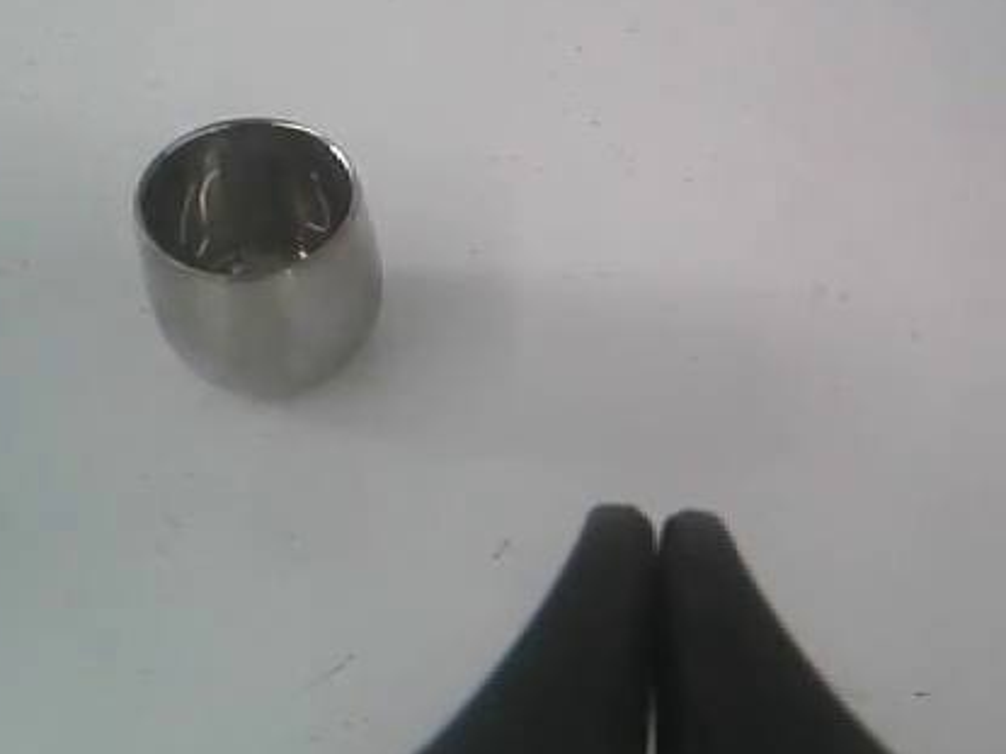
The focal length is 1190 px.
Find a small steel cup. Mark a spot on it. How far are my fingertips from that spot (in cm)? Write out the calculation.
Where the fingertips would meet: pixel (650, 604), depth ≈ 12.0 cm
Small steel cup: pixel (253, 221), depth ≈ 41.7 cm
Ahead = object depth − fingertip depth = 41.7 − 12.0 = 29.7 cm
Right of the fingertips ≈ -14.0 cm
Down from the fingertips ≈ -5.5 cm
Distance = √(ahead² + right² + down²) = √(29.7² + (-14.0)² + (-5.5)²) = 33.3 cm
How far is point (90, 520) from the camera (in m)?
0.387
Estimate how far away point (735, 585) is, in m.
0.101
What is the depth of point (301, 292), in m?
0.372
